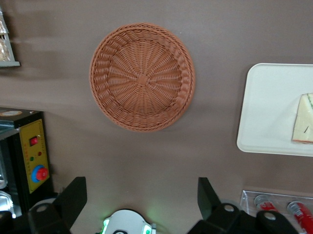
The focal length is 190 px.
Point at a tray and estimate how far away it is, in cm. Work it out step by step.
Location: (269, 112)
Endpoints: (274, 153), (277, 64)
Span in the image = sqrt((277 - 274)**2 + (153 - 64)**2) = 89 px
True span ~ 26.8 cm
Depth = focal length * true span / span in the image = 190 * 26.8 / 89 = 57.2 cm
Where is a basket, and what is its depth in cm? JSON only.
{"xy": [142, 78], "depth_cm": 55.7}
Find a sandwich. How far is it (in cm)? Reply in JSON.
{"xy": [304, 119], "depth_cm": 54.2}
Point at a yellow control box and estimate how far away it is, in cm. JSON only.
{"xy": [31, 161], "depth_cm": 60.3}
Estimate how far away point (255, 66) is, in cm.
51.5
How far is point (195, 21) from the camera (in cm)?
50.6
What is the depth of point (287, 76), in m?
0.51
